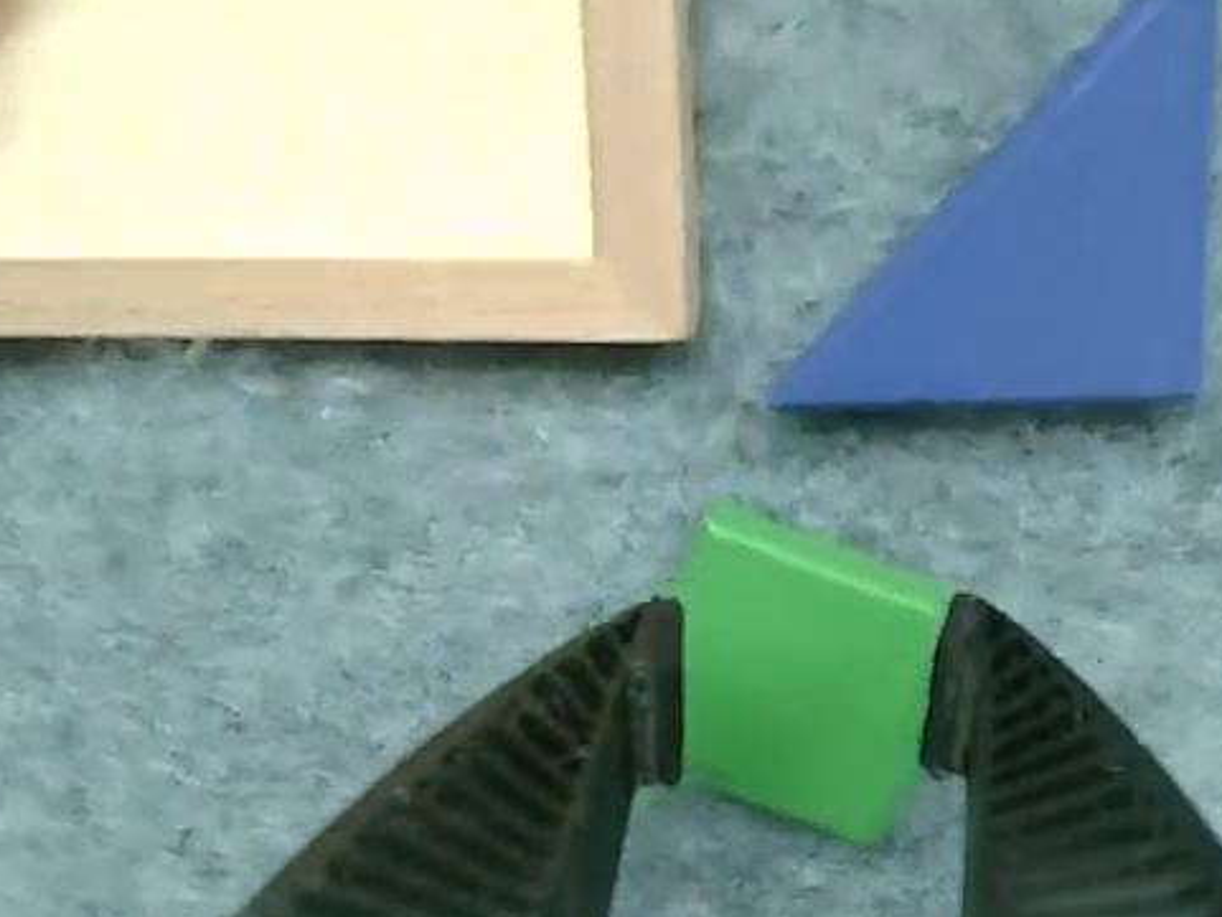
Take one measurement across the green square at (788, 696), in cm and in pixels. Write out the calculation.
True span ≈ 3.5 cm
Opposite edges: (751, 804), (842, 545)
Apparent span = √((842 - 751)² + (804 - 545)²) = 275 px
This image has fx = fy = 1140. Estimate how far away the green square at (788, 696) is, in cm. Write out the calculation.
Distance = focal length · true span / apparent span = 1140 · 3.5 / 275 = 14.5 cm
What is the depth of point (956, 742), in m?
0.11
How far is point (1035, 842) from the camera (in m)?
0.09
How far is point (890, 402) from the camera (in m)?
0.12
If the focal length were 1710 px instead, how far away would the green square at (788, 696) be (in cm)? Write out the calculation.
Distance = focal length · true span / apparent span = 1710 · 3.5 / 275 = 21.8 cm
